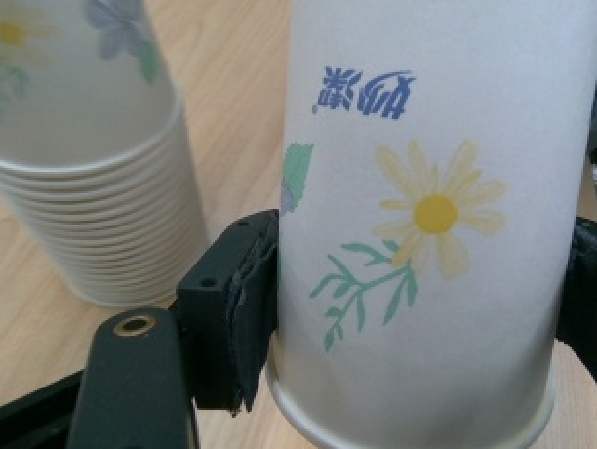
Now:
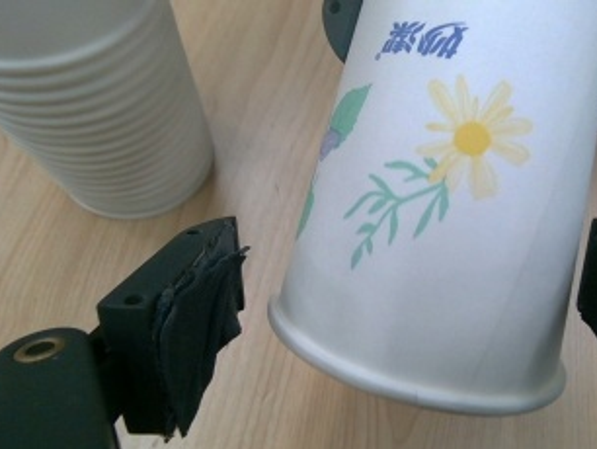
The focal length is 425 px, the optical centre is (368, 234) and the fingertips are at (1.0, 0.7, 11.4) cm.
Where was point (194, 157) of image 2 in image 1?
[191, 251]
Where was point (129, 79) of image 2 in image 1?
[143, 184]
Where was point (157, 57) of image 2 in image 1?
[168, 167]
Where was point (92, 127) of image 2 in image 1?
[103, 223]
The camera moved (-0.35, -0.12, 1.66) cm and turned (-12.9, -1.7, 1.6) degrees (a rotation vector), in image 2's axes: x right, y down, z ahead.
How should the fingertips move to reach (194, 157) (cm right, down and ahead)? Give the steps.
Match in image 1: (191, 251)
Lens distortion: small
With the camera's turn undone = (191, 251) rotated by (12.9, 1.7, -1.6) degrees = (202, 160)
Disparity in x = 202 − 194 = 8 px, too small to triangulate
Depth by eye ≈ 19.4 cm
Right of the camera = (x − centre x) × depth / focal length = (194 − 368) × 19.4 / 425 = -7.9 cm
Down from the camera = (y − centre y) × depth / focal length = (157 − 234) × 19.4 / 425 = -3.5 cm
Offset = (right, down, depth) − fingertips = (-7.9, -3.5, 19.4) − (1.0, 0.7, 11.4) = (-8.9, -4.2, 8.0) cm
Between the fingers? no
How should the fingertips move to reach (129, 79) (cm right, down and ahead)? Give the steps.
Match in image 1: (143, 184)
Lens distortion: small
With the camera's turn undone = (143, 184) rotated by (12.9, 1.7, -1.6) degrees = (145, 91)
Disparity in x = 145 − 129 = 16 px
Pixels from centre = 145 − 368 = -223 px
Depth = (focal length × move right − pixels from centre × move ahead) / disparity = (425 × (-0.35) − (-223) × 1.66) / 16 = (-148.75 − (-370.18)) / 16 = 221.43 / 16 = 13.8 cm
Right of the camera = (x − centre x) × depth / focal length = (129 − 368) × 13.8 / 425 = -7.8 cm
Down from the camera = (y − centre y) × depth / focal length = (79 − 234) × 13.8 / 425 = -5.0 cm
Offset = (right, down, depth) − fingertips = (-7.8, -5.0, 13.8) − (1.0, 0.7, 11.4) = (-8.8, -5.7, 2.4) cm
Between the fingers? no
